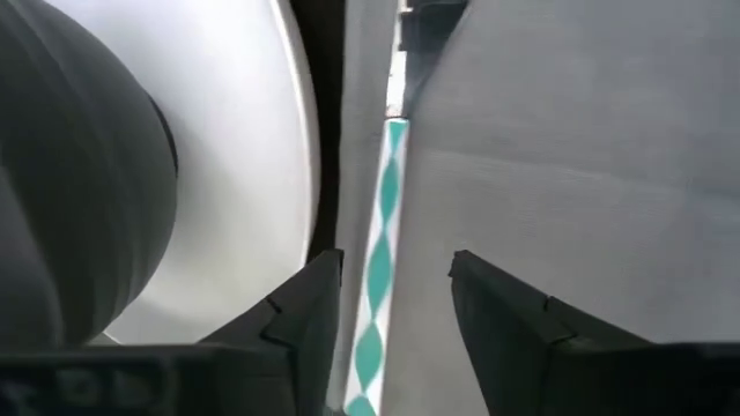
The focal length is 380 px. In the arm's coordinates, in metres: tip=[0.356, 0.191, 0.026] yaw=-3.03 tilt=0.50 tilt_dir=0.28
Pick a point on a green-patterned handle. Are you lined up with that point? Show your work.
Green-patterned handle: at (378, 272)
Where the gripper would land: (433, 234)
Error right in the image ≈ -0.018 m
Error up in the image ≈ -0.018 m
Image right, in the arm's axes = (cos(yaw), sin(yaw)) = (cos(-3.03), sin(-3.03)) = (-0.994, -0.111)
Image up, in the arm's axes = (-sin(yaw), cos(yaw)) = (0.111, -0.994)
Move = error right * image right + error up * image up = -0.018 * (-0.994, -0.111) + (-0.018) * (0.111, -0.994) = (0.016, 0.020) m
Goal = tip + move = (0.356, 0.191) + (0.016, 0.020) = (0.372, 0.211) m
Length of the move = sqrt(0.016^2 + 0.020^2) = 0.026 m
Lined up (within 0.02 m)? 0.026 >= 0.02, so no
